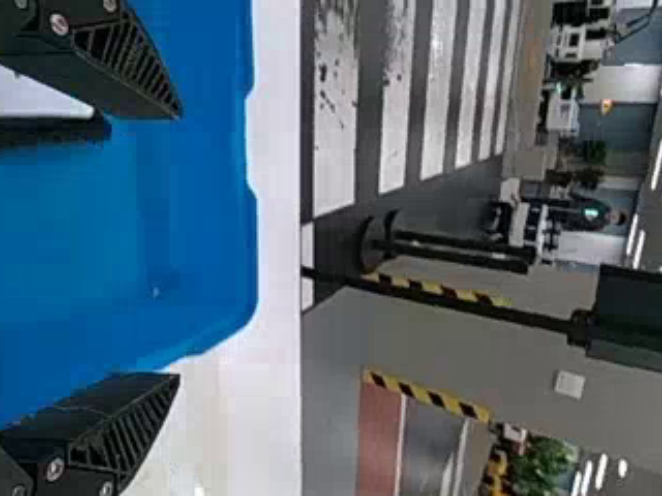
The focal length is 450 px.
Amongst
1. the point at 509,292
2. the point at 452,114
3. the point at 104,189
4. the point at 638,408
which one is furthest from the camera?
the point at 452,114

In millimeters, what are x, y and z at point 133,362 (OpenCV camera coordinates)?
(-139, 81, 318)

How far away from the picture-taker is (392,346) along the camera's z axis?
2672mm

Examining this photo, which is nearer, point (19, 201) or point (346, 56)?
point (19, 201)

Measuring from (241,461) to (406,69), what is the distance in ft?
8.520

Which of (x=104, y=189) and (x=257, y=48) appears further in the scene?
(x=257, y=48)

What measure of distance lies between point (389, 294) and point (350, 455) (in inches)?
67.73

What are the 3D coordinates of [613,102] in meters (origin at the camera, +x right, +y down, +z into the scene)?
(6.771, -3.503, 10.439)

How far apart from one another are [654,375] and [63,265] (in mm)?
2421

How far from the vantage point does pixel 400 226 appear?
301.2cm

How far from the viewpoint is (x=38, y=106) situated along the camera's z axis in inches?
11.61

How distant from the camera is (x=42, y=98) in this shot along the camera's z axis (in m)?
0.296

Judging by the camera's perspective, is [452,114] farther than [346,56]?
Yes

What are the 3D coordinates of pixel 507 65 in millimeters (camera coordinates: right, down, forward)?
(2156, -2235, 5357)

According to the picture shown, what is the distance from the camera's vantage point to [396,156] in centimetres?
280.4

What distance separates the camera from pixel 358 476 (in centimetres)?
316.8

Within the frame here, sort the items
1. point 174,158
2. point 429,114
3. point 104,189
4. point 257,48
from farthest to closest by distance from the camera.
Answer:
point 429,114 → point 257,48 → point 174,158 → point 104,189

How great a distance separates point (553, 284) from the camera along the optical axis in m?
2.533

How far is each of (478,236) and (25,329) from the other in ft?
18.096

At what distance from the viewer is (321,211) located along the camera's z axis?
2.119 meters

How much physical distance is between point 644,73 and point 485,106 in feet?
26.798

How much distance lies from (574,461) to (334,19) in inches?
411.48

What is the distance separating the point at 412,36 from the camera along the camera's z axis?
2.691m
